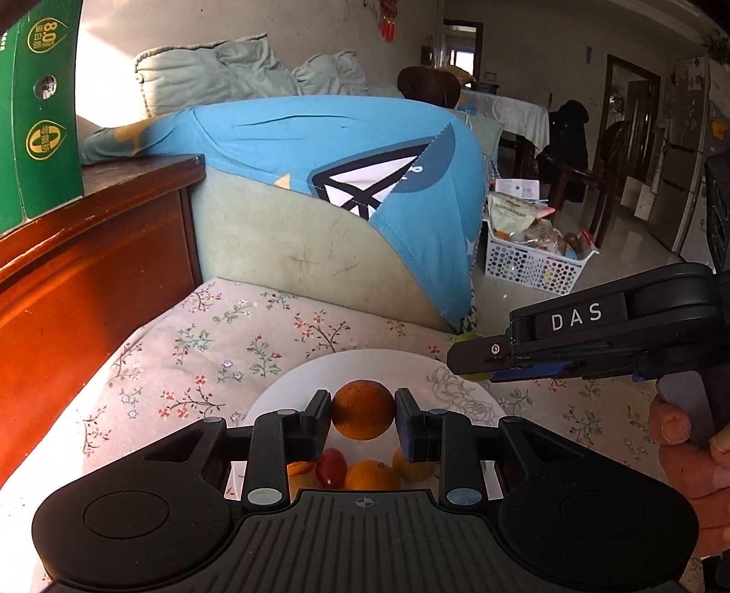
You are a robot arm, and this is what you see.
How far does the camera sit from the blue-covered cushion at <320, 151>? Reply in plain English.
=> I'd estimate 28 centimetres.
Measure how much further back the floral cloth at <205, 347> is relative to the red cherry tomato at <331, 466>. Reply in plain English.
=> 11 centimetres farther.
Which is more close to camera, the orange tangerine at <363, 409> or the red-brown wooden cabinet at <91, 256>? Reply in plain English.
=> Closer: the orange tangerine
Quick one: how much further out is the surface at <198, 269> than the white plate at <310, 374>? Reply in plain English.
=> The surface at <198, 269> sits 12 centimetres further back.
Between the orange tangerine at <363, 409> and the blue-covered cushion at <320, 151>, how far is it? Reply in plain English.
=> I get 24 centimetres.
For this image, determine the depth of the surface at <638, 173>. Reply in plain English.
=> I'd estimate 287 centimetres.
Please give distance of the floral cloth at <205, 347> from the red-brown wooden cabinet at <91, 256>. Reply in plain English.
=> Roughly 15 centimetres.
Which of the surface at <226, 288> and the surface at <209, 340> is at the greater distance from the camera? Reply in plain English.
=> I'd go with the surface at <226, 288>.
